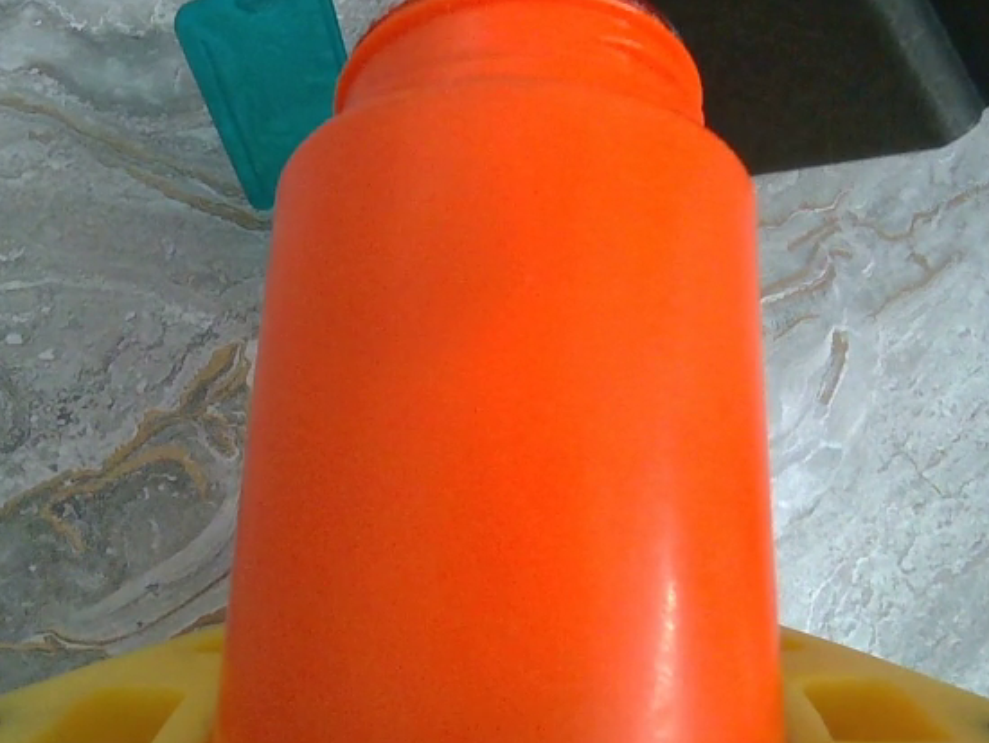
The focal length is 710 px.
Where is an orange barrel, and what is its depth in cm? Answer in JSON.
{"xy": [500, 610], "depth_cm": 5.0}
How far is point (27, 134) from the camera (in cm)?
15.1
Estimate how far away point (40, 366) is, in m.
0.142
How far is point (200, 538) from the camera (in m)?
0.143
